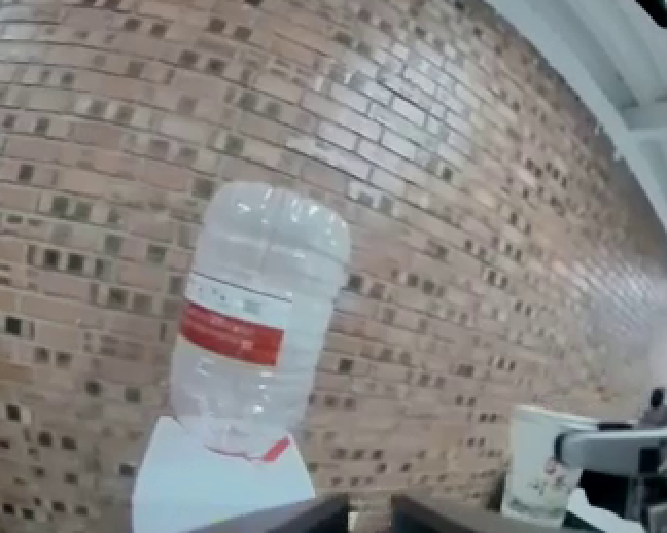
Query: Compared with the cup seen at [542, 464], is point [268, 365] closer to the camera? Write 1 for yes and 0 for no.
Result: 0
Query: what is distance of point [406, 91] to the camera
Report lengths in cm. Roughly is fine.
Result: 91 centimetres or so.
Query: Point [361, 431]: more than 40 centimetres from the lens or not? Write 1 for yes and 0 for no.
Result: 1
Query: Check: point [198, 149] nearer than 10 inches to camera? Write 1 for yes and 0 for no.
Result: 0
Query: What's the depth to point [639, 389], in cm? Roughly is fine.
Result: Roughly 178 centimetres from the viewpoint.
